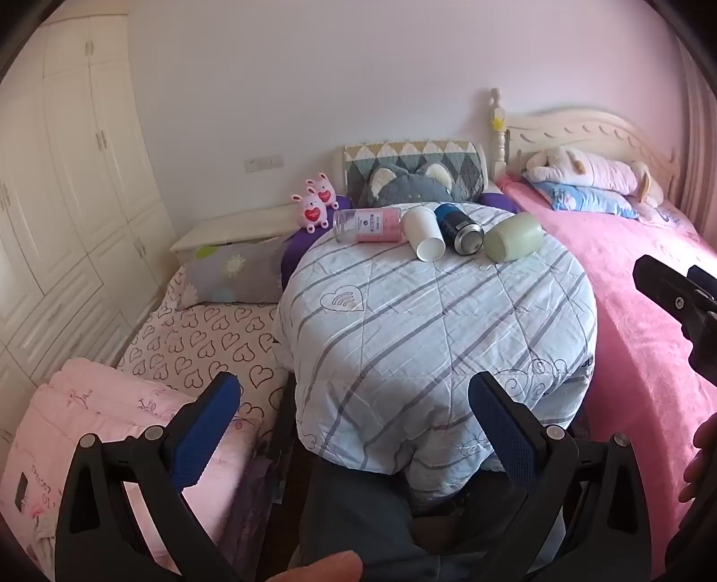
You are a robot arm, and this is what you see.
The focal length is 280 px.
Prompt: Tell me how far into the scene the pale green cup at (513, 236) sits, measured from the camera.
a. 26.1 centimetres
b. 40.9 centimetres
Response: b.

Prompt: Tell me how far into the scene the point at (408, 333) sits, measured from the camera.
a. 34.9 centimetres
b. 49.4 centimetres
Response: a.

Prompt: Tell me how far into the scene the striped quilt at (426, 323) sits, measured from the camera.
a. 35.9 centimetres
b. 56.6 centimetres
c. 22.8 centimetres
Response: a.

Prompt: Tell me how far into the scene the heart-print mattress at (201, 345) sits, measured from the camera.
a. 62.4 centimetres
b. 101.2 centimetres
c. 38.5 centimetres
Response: b.

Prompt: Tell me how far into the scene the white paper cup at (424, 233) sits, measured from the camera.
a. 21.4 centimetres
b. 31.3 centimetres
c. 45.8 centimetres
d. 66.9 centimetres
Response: c.

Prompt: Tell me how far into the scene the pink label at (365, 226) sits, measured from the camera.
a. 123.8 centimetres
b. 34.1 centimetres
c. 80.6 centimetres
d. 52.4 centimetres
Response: d.

